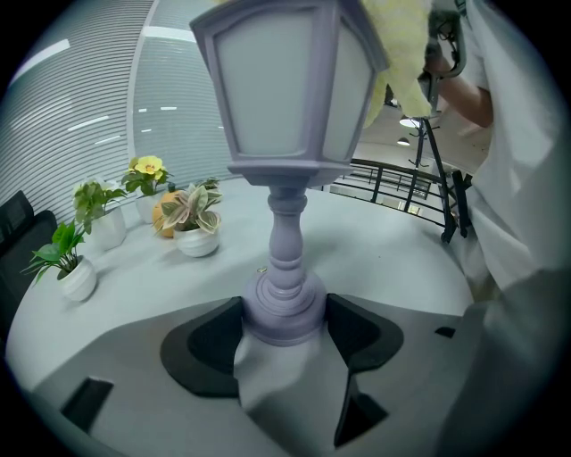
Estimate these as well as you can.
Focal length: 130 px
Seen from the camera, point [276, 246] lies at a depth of 8.3 cm.
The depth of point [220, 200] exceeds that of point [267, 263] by 23.6 cm.
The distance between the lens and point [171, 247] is 17.5 cm.
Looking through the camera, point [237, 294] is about 11.8 cm away.
